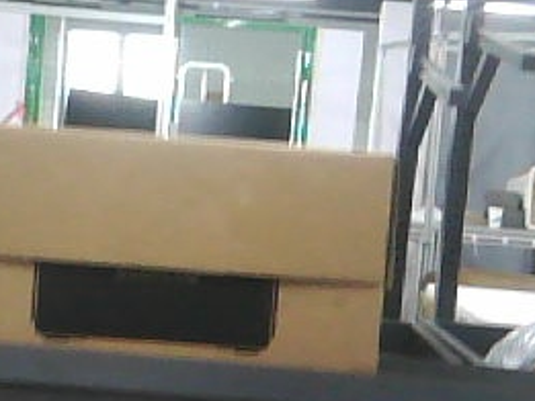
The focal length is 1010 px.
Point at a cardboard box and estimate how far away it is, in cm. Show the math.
Position in the image: (240, 250)
Endpoints: (145, 350), (162, 142)
Size in pixels = √((162 − 145)² + (350 − 142)²) = 209 px
True size ≈ 20.7 cm
Depth = focal length × true size / size in pixels = 1010 × 20.7 / 209 = 100.0 cm
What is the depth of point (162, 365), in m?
0.97
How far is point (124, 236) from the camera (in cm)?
99.0
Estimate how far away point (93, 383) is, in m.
0.98
